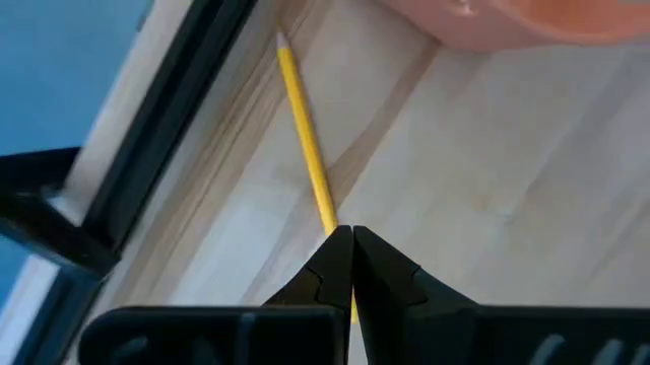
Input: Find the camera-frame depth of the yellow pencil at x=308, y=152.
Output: 18.3 centimeters
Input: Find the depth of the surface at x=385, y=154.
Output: 18.5 centimeters
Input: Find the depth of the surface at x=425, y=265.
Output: 19.6 centimeters
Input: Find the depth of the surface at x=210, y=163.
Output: 18.6 centimeters
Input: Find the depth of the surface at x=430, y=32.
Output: 17.3 centimeters
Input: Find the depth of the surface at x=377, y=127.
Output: 18.3 centimeters
